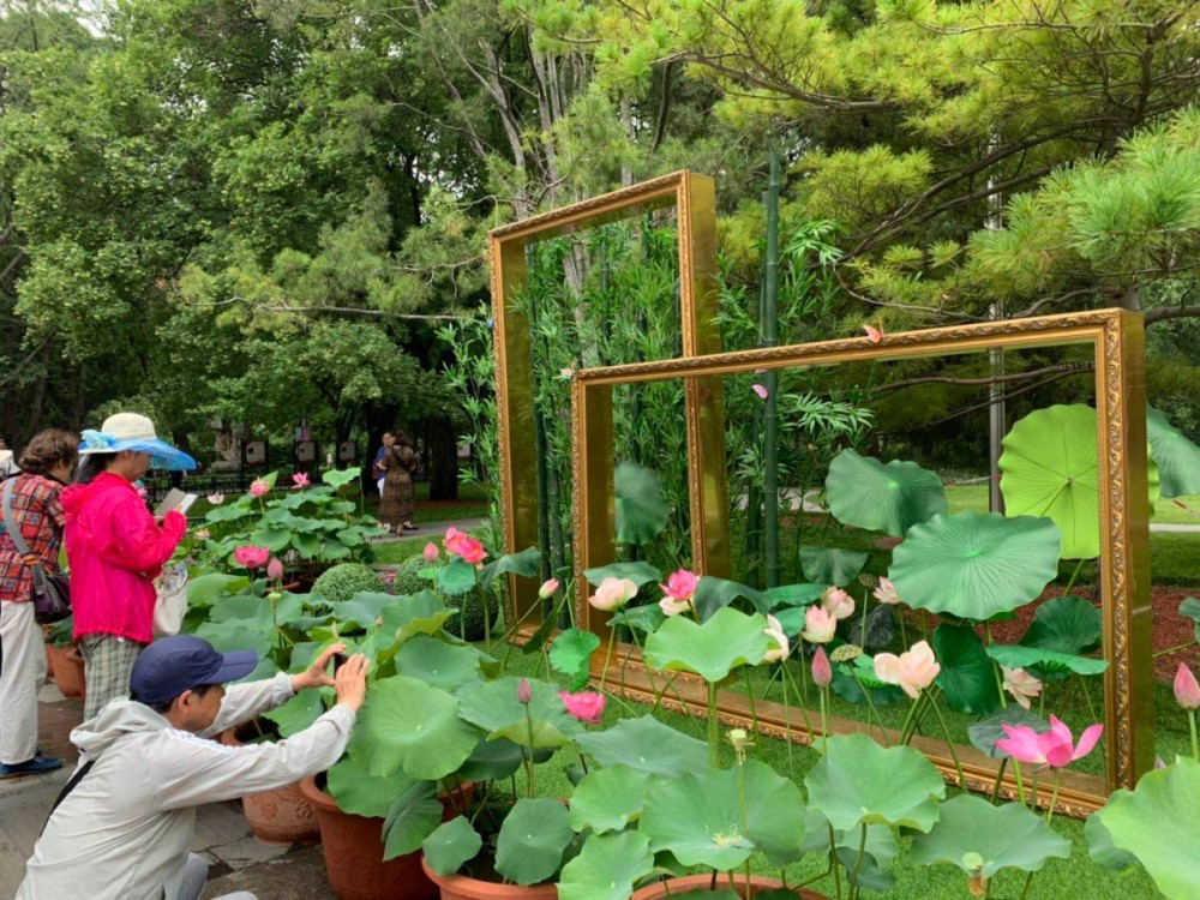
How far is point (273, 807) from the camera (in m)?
2.529
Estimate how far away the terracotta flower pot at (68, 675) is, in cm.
414.1
